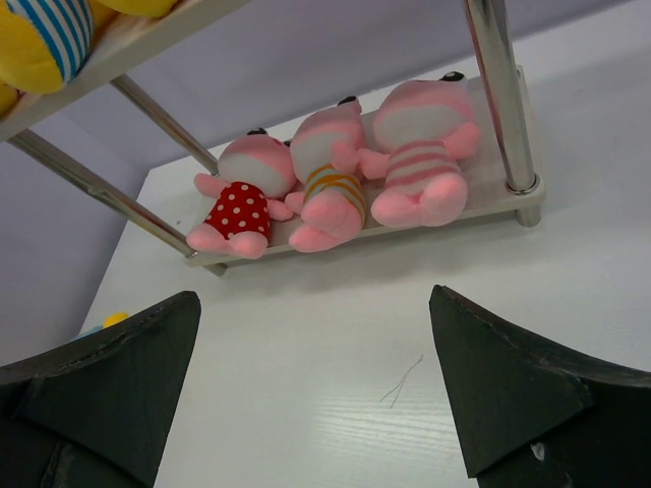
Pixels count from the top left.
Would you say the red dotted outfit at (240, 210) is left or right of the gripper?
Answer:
Left, no doubt.
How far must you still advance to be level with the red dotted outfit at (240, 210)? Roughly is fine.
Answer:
Estimated 27 cm.
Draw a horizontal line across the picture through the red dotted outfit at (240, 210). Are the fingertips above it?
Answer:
No.
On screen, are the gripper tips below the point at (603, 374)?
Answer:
No.
